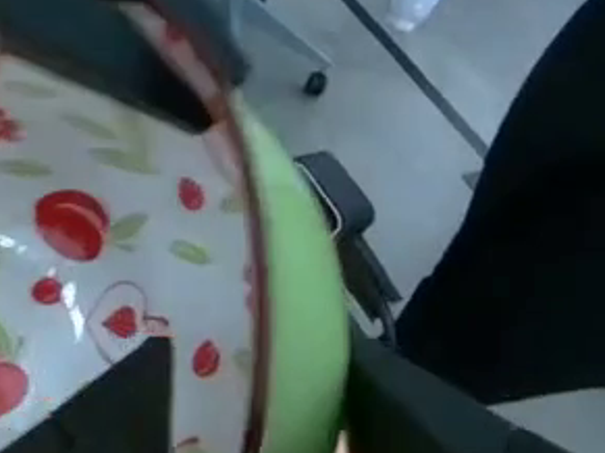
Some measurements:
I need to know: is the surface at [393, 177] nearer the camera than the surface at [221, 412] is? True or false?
False
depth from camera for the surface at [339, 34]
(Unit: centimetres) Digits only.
227
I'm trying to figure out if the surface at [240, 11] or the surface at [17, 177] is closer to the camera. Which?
surface at [17, 177]
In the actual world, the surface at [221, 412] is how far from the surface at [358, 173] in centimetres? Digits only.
174
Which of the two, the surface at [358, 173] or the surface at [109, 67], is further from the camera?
surface at [358, 173]
